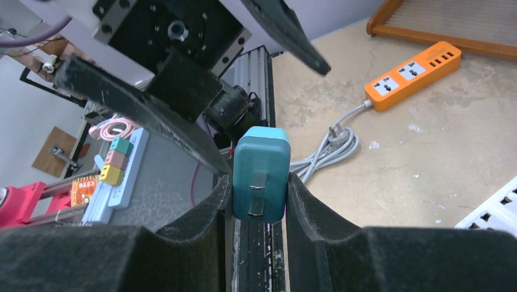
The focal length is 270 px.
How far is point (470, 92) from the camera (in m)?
0.425
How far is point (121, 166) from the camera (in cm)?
67.4
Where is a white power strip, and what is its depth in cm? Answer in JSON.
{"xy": [494, 216], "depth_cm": 31.0}
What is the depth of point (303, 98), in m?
0.582
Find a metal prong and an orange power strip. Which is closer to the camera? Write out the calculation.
Metal prong: at (255, 210), depth ≈ 12.7 cm
Orange power strip: at (438, 60), depth ≈ 44.6 cm
Compare the depths: 12.7 < 44.6
Closer: metal prong
